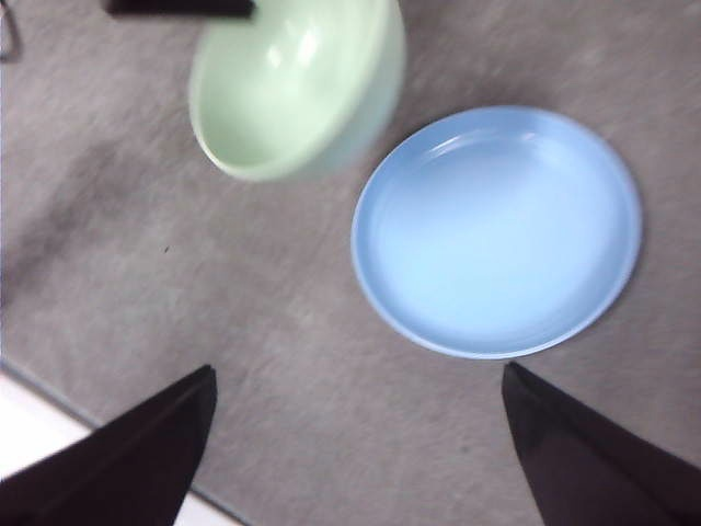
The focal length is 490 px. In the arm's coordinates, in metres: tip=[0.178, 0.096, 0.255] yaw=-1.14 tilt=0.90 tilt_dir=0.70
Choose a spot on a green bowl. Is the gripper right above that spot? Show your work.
Green bowl: at (296, 87)
Where the gripper would land: (470, 468)
Gap right in the picture ≈ -0.081 m
Gap up in the picture ≈ 0.232 m
Picture right, in the arm's axes = (cos(yaw), sin(yaw)) = (cos(-1.14), sin(-1.14)) = (0.418, -0.909)
Picture up, in the arm's axes = (-sin(yaw), cos(yaw)) = (0.909, 0.418)
Move = gap right × picture right + gap up × picture up = -0.081 × (0.418, -0.909) + 0.232 × (0.909, 0.418) = (0.177, 0.171) m
Target = tip + move = (0.178, 0.096) + (0.177, 0.171) = (0.355, 0.267) m
Distance to move = √(0.177² + 0.171²) = 0.246 m
Lined up (within 0.02 m)? 0.246 ≥ 0.02, so no
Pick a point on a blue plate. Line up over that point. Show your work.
Blue plate: at (497, 225)
Where the gripper would land: (470, 468)
Gap right in the picture ≈ 0.039 m
Gap up in the picture ≈ 0.174 m
Picture right, in the arm's axes = (cos(yaw), sin(yaw)) = (cos(-1.14), sin(-1.14)) = (0.418, -0.909)
Picture up, in the arm's axes = (-sin(yaw), cos(yaw)) = (0.909, 0.418)
Move = gap right × picture right + gap up × picture up = 0.039 × (0.418, -0.909) + 0.174 × (0.909, 0.418) = (0.174, 0.037) m
Target = tip + move = (0.178, 0.096) + (0.174, 0.037) = (0.352, 0.133) m
Distance to move = √(0.174² + 0.037²) = 0.178 m
Lined up before moving (within 0.02 m)? 0.178 ≥ 0.02, so no
